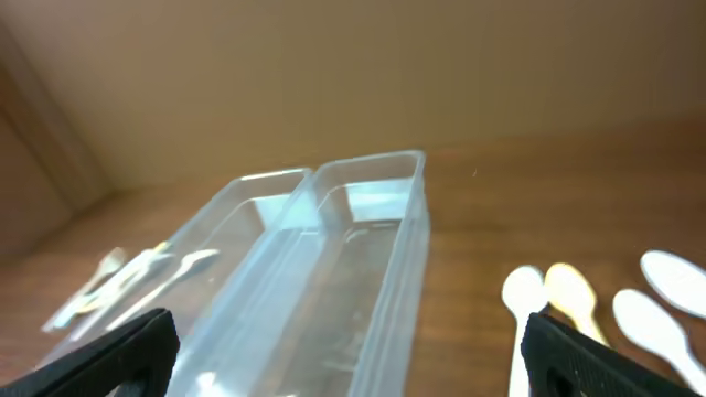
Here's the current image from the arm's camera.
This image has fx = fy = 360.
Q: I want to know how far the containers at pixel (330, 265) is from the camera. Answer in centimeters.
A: 42.6 centimeters.
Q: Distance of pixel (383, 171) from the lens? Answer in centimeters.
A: 41.8 centimeters.
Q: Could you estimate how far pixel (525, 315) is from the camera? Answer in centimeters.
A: 29.6 centimeters.
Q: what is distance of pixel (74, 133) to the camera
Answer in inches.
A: 36.6 inches.
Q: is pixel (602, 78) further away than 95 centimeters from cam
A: No.
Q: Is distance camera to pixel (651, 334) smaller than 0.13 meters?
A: No.
